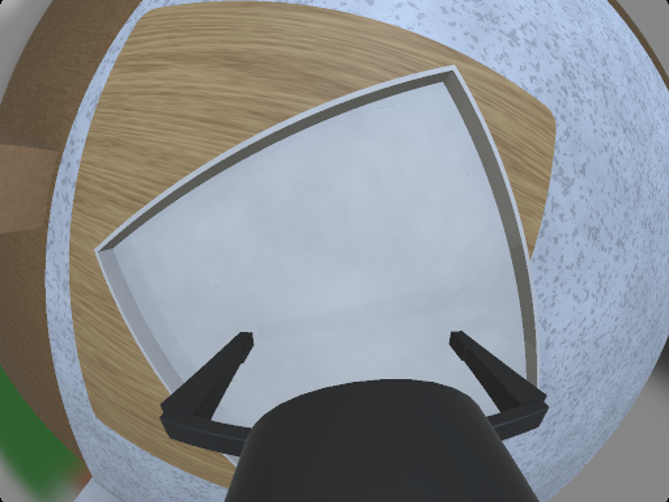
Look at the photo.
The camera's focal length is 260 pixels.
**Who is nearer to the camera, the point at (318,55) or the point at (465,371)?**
point at (318,55)

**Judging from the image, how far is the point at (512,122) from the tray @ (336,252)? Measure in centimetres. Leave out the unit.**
13.8

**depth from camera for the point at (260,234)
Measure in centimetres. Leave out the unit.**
12.8

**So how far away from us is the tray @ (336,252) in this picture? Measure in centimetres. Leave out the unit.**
13.0

